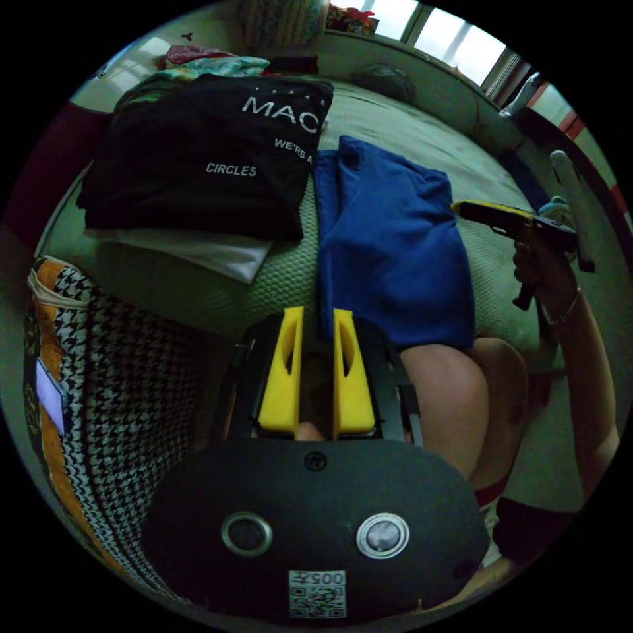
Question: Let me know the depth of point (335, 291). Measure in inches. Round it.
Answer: 10 inches

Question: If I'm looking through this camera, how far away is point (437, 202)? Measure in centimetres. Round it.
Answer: 31 centimetres

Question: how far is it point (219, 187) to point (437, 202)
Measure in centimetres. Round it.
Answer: 43 centimetres

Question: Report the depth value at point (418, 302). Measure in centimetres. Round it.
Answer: 27 centimetres

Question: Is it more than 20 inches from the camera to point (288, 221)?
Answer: no

